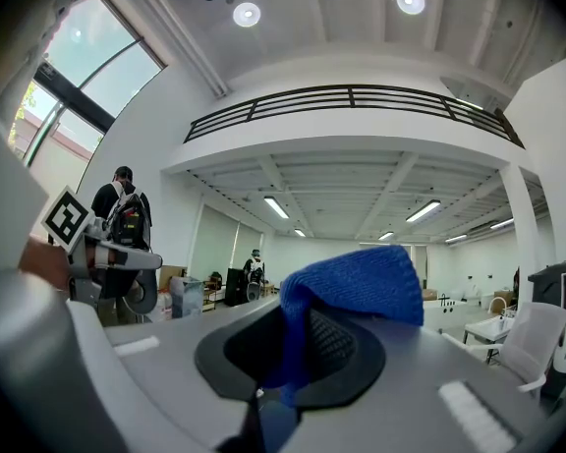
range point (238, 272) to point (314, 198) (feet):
9.2
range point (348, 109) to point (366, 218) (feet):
10.3
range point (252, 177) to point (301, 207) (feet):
5.3
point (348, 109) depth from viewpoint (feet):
4.2
